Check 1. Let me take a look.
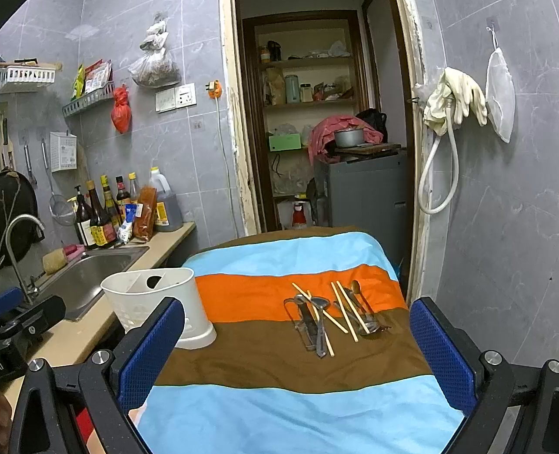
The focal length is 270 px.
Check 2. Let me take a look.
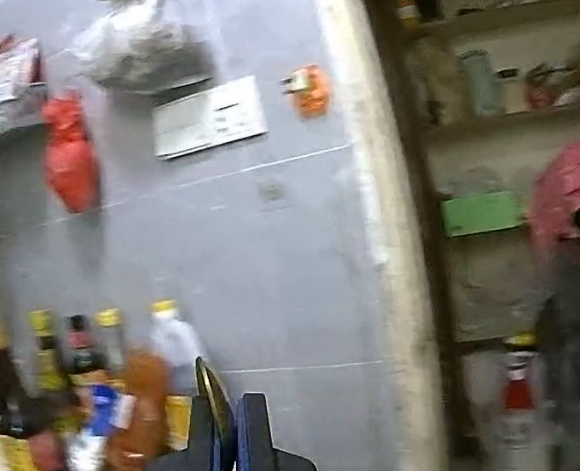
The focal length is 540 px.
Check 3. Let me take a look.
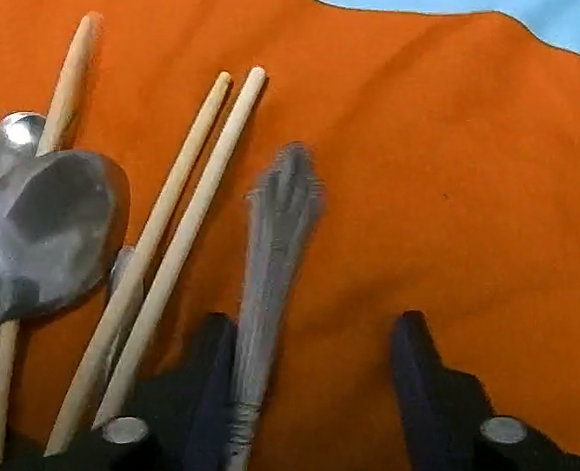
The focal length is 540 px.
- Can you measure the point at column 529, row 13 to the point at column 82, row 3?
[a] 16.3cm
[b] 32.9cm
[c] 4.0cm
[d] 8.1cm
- [a] 16.3cm
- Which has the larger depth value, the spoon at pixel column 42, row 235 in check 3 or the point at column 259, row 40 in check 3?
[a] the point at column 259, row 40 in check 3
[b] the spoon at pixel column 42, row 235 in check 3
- [a] the point at column 259, row 40 in check 3
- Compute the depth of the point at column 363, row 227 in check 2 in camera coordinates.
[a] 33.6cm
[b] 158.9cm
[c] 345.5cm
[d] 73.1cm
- [d] 73.1cm
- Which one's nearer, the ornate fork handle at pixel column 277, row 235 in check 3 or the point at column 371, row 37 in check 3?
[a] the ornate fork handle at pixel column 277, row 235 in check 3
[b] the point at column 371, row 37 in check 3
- [a] the ornate fork handle at pixel column 277, row 235 in check 3
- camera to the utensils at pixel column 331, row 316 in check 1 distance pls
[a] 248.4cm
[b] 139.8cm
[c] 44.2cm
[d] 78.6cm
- [c] 44.2cm
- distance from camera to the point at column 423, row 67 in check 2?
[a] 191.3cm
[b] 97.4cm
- [a] 191.3cm
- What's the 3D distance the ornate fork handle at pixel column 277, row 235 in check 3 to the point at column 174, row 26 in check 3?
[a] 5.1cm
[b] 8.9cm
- [b] 8.9cm
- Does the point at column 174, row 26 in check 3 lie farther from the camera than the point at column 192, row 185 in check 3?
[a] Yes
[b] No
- [a] Yes
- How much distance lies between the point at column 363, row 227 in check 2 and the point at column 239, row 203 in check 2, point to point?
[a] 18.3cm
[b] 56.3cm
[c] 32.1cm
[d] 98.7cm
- [a] 18.3cm
